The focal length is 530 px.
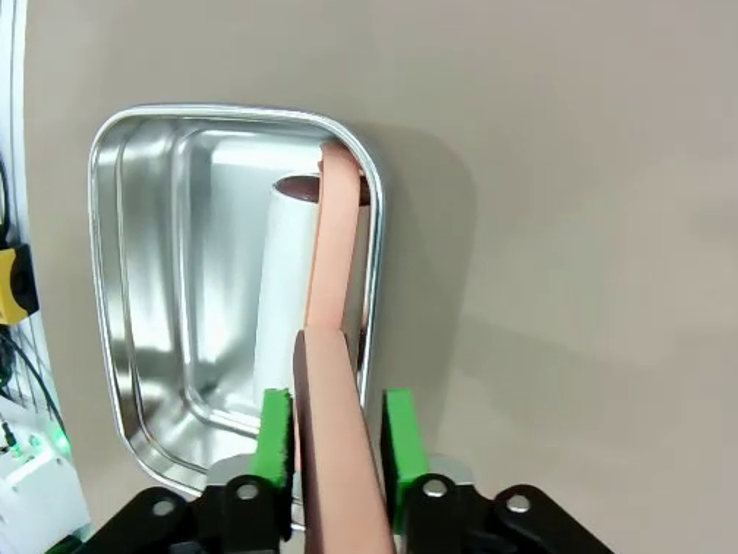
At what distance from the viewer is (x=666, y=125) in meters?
0.188

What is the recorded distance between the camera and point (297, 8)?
21.3 cm

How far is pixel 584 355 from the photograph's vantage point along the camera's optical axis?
22.7cm

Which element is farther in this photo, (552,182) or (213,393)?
(213,393)

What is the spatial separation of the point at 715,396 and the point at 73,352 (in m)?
0.382

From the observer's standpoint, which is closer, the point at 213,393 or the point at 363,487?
the point at 363,487

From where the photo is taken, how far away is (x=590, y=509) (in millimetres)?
250

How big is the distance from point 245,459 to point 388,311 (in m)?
0.138

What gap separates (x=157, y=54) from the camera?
23.7 centimetres

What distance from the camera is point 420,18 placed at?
0.202m

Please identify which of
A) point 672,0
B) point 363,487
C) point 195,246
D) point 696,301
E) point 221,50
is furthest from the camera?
point 195,246

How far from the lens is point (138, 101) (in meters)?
0.248

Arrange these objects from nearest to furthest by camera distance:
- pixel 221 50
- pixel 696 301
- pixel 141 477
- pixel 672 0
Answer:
pixel 672 0 → pixel 696 301 → pixel 221 50 → pixel 141 477

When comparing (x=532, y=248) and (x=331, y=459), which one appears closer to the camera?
(x=331, y=459)

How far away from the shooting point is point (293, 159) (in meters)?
0.235

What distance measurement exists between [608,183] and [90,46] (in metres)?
0.270

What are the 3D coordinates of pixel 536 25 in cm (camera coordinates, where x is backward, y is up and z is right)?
(-19.1, 10.1, 6.8)

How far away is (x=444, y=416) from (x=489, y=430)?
0.024 metres

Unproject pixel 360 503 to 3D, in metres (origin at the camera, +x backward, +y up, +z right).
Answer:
(-0.104, -0.047, -0.001)

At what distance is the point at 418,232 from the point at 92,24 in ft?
0.689

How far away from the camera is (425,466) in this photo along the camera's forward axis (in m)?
0.112

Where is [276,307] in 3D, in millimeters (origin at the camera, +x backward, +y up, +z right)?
(-206, -12, -36)

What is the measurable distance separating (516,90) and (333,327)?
121mm
